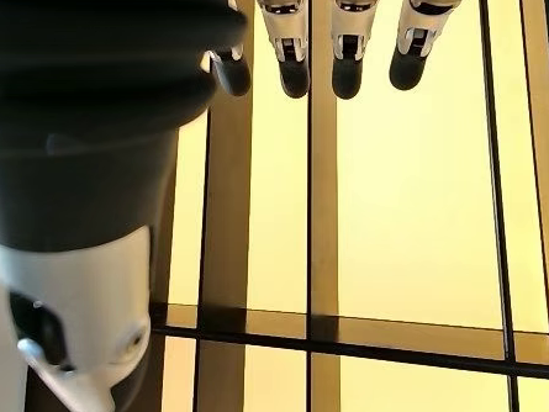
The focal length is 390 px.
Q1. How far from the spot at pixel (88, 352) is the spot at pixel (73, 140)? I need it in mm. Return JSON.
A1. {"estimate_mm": 41}

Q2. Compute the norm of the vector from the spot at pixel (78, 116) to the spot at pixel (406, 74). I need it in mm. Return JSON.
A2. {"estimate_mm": 138}

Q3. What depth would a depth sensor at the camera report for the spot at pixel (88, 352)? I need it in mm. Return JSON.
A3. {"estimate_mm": 72}

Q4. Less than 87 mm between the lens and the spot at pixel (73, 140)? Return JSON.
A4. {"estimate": true}

